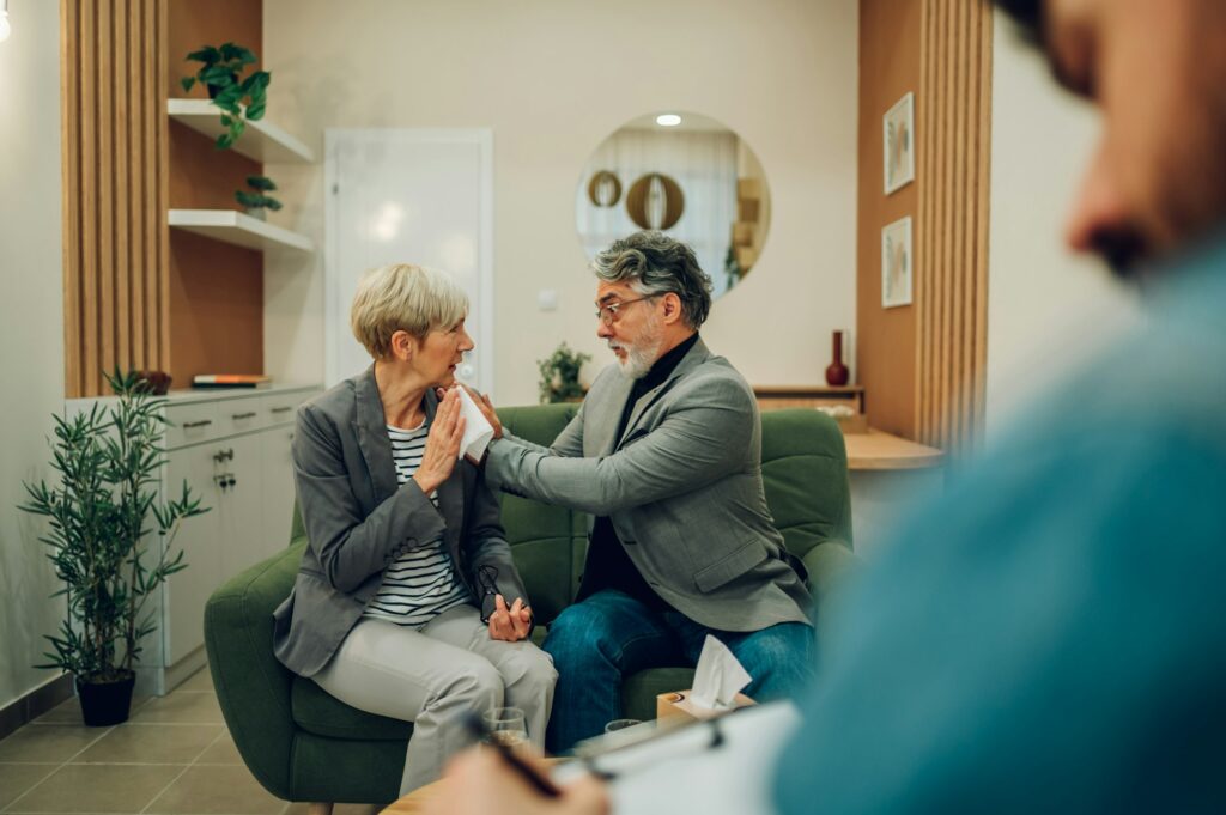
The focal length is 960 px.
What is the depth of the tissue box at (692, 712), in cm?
155.3
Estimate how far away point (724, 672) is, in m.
1.527
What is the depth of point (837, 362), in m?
5.102
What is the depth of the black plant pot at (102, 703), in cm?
301.4
